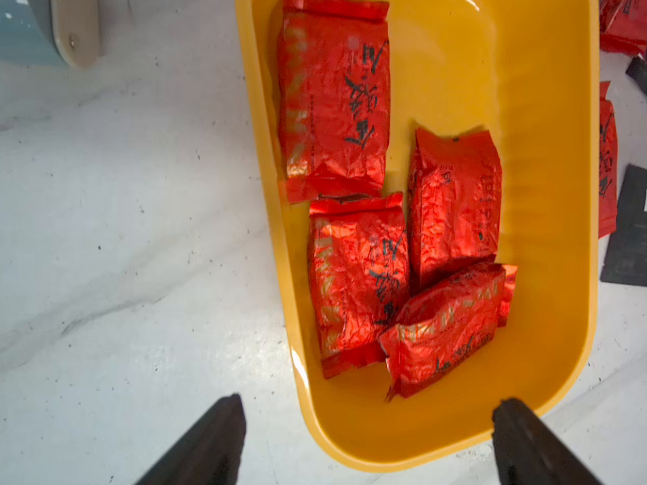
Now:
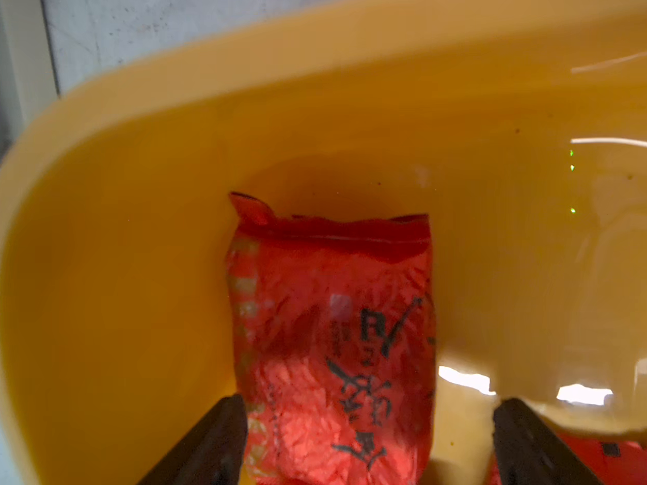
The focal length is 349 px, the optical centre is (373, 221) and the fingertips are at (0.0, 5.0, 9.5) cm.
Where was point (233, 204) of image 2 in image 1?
out of view
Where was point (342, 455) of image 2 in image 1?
[349, 141]
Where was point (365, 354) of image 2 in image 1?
[364, 72]
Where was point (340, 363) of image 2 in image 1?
[351, 79]
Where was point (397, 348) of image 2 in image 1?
[378, 67]
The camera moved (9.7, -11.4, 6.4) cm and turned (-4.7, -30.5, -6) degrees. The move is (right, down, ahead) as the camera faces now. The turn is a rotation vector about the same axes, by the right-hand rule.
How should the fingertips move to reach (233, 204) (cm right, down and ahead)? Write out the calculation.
In image 1: out of view, so can't triangulate
Estimated depth ≈ 9.4 cm
Right of the camera = (x - centre x) · depth / focal length = (233 - 373) · 9.4 / 349 = -3.8 cm
Down from the camera = (y - centre y) · depth / focal length = (204 - 221) · 9.4 / 349 = -0.5 cm
From the fingertips = (right, down, depth) - fingertips = (-3.8, -0.5, 9.4) - (0.0, 5.0, 9.5) = (-3.8, -5.5, -0.1) cm
Between the fingers? no
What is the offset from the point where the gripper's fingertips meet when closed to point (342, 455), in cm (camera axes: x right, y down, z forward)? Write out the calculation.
In image 1: (349, 141)
Lens distortion: small
Corrected for the turn = (349, 141) rotated by (4.7, 30.5, 6) degrees = (561, 106)
Shift in y = 106 - 455 = -349 px
Pixels from centre = 106 - 221 = -115 px
Depth = (focal length · move down - pixels from centre · move ahead) / shift = (349 · (-11.4) - (-115) · 6.4) / (-349) = (-3978.6 - (-736)) / (-349) = -3242.6 / (-349) = 9.3 cm
Right of the camera ≈ -0.8 cm
Down from the camera ≈ 5.9 cm
From the fingertips = (right, down, depth) - fingertips = (-0.8, 5.9, 9.3) - (0.0, 5.0, 9.5) = (-0.8, 0.9, -0.2) cm
Between the fingers? yes
